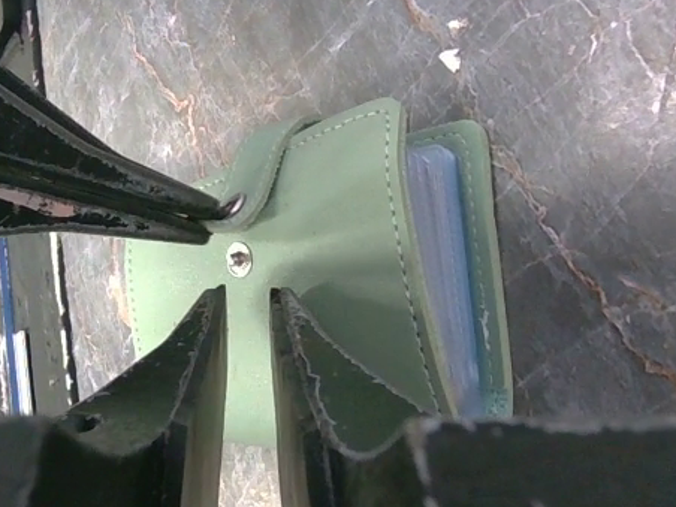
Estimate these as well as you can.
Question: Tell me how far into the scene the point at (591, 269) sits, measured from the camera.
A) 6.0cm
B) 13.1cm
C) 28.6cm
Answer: B) 13.1cm

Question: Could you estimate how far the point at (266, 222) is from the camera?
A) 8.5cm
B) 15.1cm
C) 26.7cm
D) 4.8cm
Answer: B) 15.1cm

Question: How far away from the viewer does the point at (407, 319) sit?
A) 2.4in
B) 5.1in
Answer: B) 5.1in

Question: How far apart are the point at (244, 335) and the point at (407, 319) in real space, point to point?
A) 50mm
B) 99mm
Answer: A) 50mm

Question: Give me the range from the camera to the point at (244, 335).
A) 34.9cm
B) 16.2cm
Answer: B) 16.2cm

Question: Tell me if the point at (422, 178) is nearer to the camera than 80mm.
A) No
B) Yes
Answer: A) No

